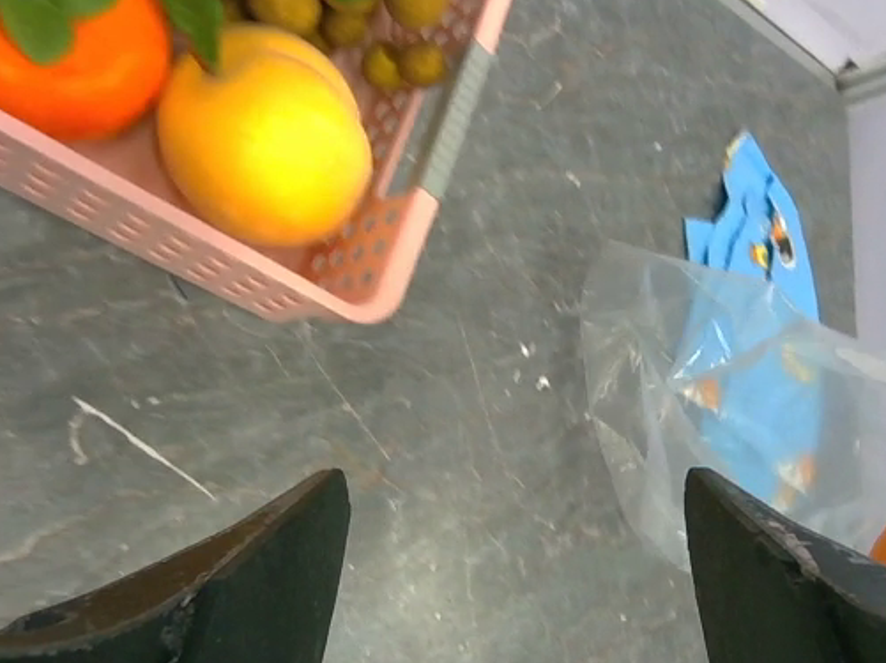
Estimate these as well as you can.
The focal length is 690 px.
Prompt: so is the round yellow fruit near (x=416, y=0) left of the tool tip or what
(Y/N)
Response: Y

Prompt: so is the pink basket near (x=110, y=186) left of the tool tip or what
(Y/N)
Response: Y

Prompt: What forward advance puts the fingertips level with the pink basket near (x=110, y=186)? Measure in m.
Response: approximately 0.101 m

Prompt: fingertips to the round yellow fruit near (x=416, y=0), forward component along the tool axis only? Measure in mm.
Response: approximately 216 mm

